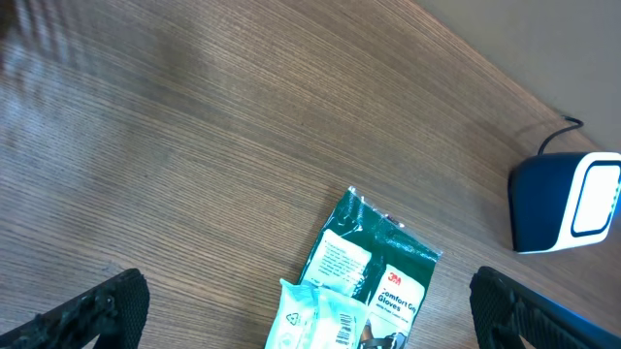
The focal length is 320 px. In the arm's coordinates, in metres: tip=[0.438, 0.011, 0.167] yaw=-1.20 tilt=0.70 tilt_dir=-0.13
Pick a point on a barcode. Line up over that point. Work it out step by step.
Barcode: at (343, 334)
Spot straight below the gripper: (227, 245)
Error right in the picture ≈ 0.092 m
Error up in the picture ≈ -0.072 m
Picture right, in the arm's axes = (cos(yaw), sin(yaw)) = (cos(-1.20), sin(-1.20)) = (0.362, -0.932)
Picture up, in the arm's axes = (-sin(yaw), cos(yaw)) = (0.932, 0.362)
Move = error right × picture right + error up × picture up = 0.092 × (0.362, -0.932) + (-0.072) × (0.932, 0.362) = (-0.034, -0.112) m
Goal = tip + move = (0.438, 0.011) + (-0.034, -0.112) = (0.404, -0.101) m
Length of the move = √((-0.034)² + (-0.112)²) = 0.117 m
Lined up to begin with (within 0.02 m)? 0.117 ≥ 0.02, so no
